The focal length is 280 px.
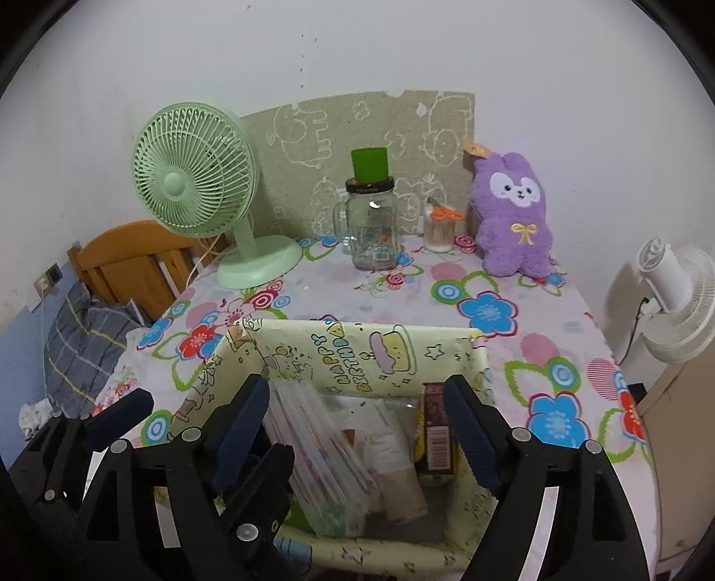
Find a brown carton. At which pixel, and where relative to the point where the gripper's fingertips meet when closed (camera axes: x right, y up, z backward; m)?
[436, 428], offset (0.052, -0.044, -0.034)

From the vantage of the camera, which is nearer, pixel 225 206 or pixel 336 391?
pixel 336 391

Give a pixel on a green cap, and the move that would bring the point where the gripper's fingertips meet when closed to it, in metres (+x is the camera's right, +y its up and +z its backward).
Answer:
(370, 165), offset (0.020, 0.227, -0.209)

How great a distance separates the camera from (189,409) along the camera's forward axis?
153mm

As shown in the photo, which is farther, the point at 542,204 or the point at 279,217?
the point at 279,217

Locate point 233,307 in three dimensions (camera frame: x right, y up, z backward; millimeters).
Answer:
(-189, -1, -399)

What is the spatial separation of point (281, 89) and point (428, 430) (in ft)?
1.811

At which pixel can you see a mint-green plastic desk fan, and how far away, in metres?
[196, 178], 0.282 metres

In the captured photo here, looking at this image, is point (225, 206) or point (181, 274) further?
point (181, 274)

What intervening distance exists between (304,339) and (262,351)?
49mm

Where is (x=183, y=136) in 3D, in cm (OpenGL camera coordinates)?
(-21.2, 21.1, -24.3)

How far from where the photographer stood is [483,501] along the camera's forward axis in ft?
0.322

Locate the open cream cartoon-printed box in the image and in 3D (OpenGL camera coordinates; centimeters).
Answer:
(367, 358), at (0.9, -3.9, -20.5)

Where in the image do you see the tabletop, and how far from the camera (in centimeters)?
(549, 358), 25.4 centimeters

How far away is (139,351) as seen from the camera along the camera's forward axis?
13.45 inches

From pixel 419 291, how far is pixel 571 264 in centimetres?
42.6

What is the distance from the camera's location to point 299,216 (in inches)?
21.39

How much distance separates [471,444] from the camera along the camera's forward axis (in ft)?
0.260

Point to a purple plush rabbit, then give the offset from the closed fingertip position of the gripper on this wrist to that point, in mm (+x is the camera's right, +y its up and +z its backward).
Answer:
(513, 214), offset (235, 173, -217)

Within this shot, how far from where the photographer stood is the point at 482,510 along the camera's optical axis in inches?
3.77

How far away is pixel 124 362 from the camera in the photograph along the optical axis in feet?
1.056

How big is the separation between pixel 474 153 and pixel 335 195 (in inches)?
10.70

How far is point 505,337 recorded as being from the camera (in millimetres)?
290
